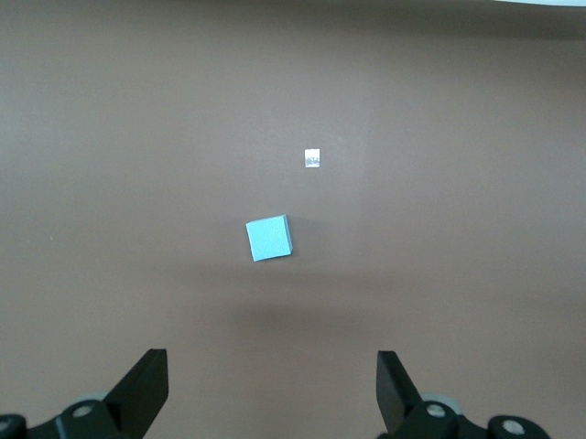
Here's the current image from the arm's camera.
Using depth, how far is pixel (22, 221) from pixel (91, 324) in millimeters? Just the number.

215

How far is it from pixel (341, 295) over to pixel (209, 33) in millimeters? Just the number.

486

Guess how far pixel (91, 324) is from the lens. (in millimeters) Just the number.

627

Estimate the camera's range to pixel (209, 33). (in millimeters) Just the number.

572

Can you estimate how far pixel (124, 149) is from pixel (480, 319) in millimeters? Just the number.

670

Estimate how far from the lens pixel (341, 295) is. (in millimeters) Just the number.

608

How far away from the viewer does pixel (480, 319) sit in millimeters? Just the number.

604

